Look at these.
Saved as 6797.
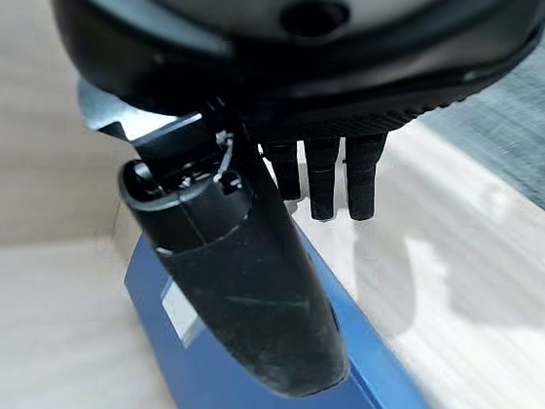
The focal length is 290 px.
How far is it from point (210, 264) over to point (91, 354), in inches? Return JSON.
{"value_in": 12.3}
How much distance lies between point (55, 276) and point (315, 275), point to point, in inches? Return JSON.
{"value_in": 14.9}
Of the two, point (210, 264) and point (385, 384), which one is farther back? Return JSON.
{"value": "point (385, 384)"}
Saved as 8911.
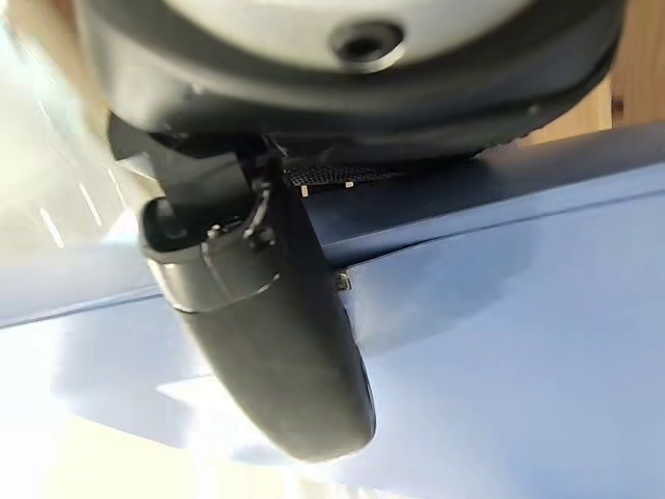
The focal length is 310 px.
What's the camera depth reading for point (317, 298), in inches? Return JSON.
{"value_in": 2.7}
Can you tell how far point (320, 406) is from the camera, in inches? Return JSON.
{"value_in": 3.1}
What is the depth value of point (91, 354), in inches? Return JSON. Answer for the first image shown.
{"value_in": 11.4}
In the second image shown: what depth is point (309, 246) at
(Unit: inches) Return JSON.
{"value_in": 2.7}
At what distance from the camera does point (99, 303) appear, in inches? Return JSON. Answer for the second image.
{"value_in": 4.1}
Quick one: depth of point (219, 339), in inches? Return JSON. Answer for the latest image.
{"value_in": 2.6}
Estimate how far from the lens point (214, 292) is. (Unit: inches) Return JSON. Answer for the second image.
{"value_in": 2.4}
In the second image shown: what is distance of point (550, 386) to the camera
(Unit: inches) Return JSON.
{"value_in": 4.9}
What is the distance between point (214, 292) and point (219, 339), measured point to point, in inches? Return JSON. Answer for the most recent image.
{"value_in": 0.5}
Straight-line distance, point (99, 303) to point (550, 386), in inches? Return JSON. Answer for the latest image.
{"value_in": 6.7}
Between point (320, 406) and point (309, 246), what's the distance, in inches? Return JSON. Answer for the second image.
{"value_in": 1.6}
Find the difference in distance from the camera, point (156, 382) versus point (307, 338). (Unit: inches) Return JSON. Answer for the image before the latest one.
{"value_in": 8.6}
